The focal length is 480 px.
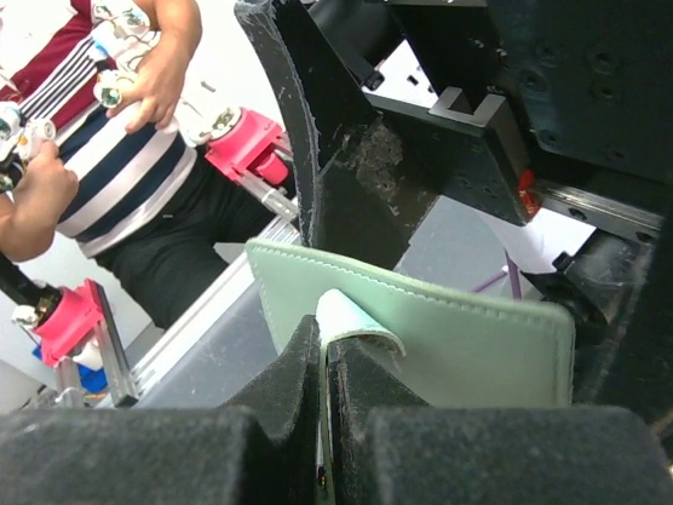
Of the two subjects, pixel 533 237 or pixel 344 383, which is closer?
pixel 344 383

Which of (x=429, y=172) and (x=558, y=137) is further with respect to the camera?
(x=429, y=172)

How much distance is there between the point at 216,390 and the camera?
2.264 feet

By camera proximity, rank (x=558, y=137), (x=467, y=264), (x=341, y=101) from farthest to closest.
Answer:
1. (x=467, y=264)
2. (x=341, y=101)
3. (x=558, y=137)

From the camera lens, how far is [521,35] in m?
0.087

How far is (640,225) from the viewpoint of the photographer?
13.0cm

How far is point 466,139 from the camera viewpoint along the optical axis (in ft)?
0.452

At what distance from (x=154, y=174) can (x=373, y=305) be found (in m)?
1.033

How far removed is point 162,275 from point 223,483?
102.5 centimetres

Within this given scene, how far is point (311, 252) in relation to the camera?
0.142 meters

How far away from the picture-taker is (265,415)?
7.1 centimetres

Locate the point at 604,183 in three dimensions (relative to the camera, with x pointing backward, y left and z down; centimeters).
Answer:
(-13.7, -7.7, -2.0)

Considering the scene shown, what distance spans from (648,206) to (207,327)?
736mm

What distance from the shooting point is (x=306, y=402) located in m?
0.078

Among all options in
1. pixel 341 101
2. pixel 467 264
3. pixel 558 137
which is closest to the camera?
pixel 558 137

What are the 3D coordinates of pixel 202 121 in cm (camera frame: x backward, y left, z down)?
(-98.3, 27.6, -27.0)

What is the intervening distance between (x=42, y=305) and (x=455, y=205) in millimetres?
820

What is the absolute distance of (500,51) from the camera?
0.389ft

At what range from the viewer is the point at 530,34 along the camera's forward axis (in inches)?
3.37

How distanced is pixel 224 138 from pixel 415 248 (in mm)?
524

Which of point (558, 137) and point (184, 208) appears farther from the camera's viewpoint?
point (184, 208)

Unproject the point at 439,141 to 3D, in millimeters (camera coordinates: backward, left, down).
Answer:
(-150, -32, -35)

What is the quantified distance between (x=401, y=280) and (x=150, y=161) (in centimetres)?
104.1
